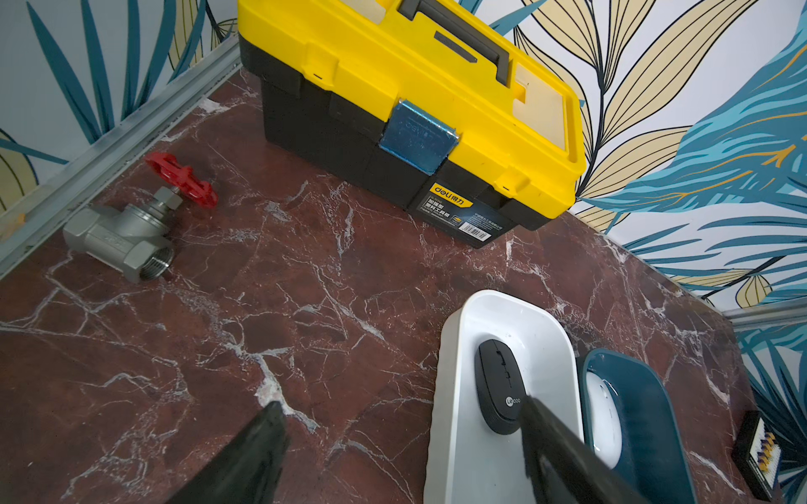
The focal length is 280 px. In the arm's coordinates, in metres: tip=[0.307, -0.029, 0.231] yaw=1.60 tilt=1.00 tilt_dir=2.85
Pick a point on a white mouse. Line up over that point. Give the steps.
White mouse: at (606, 429)
Where the gripper would land: (304, 404)
Error right in the image ≈ 0.377 m
Error up in the image ≈ -0.030 m
Image right, in the arm's axes = (cos(yaw), sin(yaw)) = (cos(1.60), sin(1.60)) = (-0.029, 1.000)
Image up, in the arm's axes = (-sin(yaw), cos(yaw)) = (-1.000, -0.029)
Move = error right · image right + error up · image up = 0.377 · (-0.029, 1.000) + (-0.030) · (-1.000, -0.029) = (0.019, 0.378) m
Target = tip + move = (0.307, -0.029) + (0.019, 0.378) = (0.326, 0.349) m
Length of the move = √(0.019² + 0.378²) = 0.378 m
Lined up before moving (within 0.02 m)? 0.378 ≥ 0.02, so no
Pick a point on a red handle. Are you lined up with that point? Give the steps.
Red handle: at (178, 174)
Where the gripper would land: (304, 404)
Error right in the image ≈ -0.139 m
Error up in the image ≈ 0.168 m
Image right, in the arm's axes = (cos(yaw), sin(yaw)) = (cos(1.60), sin(1.60)) = (-0.029, 1.000)
Image up, in the arm's axes = (-sin(yaw), cos(yaw)) = (-1.000, -0.029)
Move = error right · image right + error up · image up = -0.139 · (-0.029, 1.000) + 0.168 · (-1.000, -0.029) = (-0.164, -0.144) m
Target = tip + move = (0.307, -0.029) + (-0.164, -0.144) = (0.143, -0.173) m
Length of the move = √((-0.164)² + (-0.144)²) = 0.218 m
Lined up (within 0.02 m)? 0.218 ≥ 0.02, so no
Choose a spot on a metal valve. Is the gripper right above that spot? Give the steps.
Metal valve: at (124, 238)
Where the gripper would land: (304, 404)
Error right in the image ≈ -0.165 m
Error up in the image ≈ 0.115 m
Image right, in the arm's axes = (cos(yaw), sin(yaw)) = (cos(1.60), sin(1.60)) = (-0.029, 1.000)
Image up, in the arm's axes = (-sin(yaw), cos(yaw)) = (-1.000, -0.029)
Move = error right · image right + error up · image up = -0.165 · (-0.029, 1.000) + 0.115 · (-1.000, -0.029) = (-0.110, -0.168) m
Target = tip + move = (0.307, -0.029) + (-0.110, -0.168) = (0.197, -0.197) m
Length of the move = √((-0.110)² + (-0.168)²) = 0.201 m
Lined up (within 0.02 m)? 0.201 ≥ 0.02, so no
